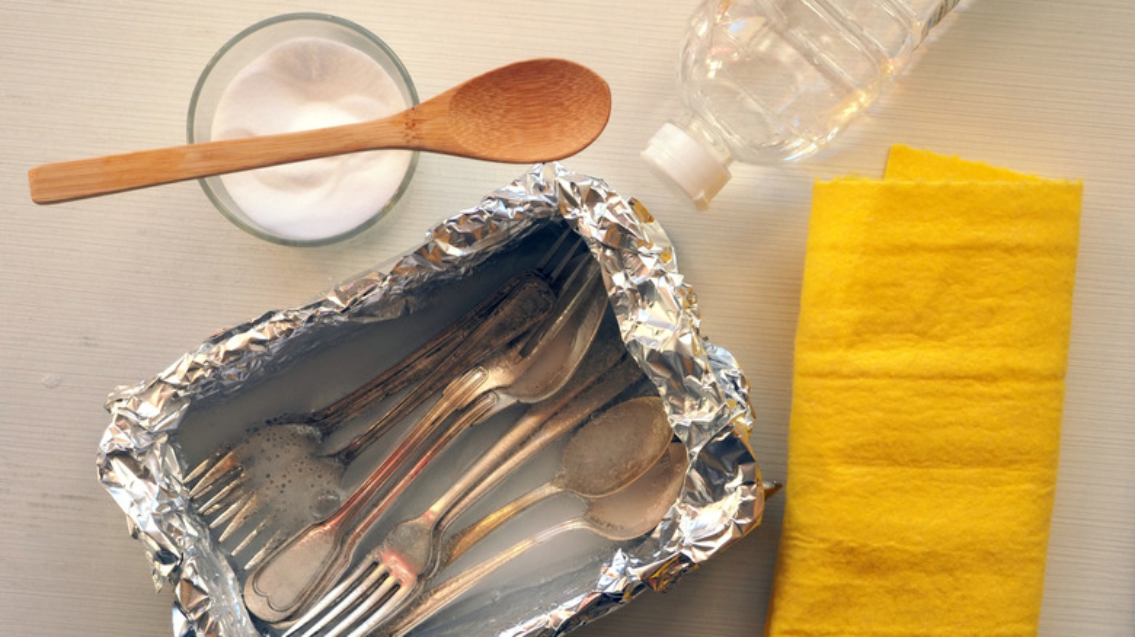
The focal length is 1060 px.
the wooden spoon @ 434,124 to the glass bowl @ 294,101 straight line (mm):
72
real distance the spot at 744,323 to the bottle cap @ 686,165 (mm):
79
the fork @ 431,362 → the spoon handle @ 208,159 length (mm):
125
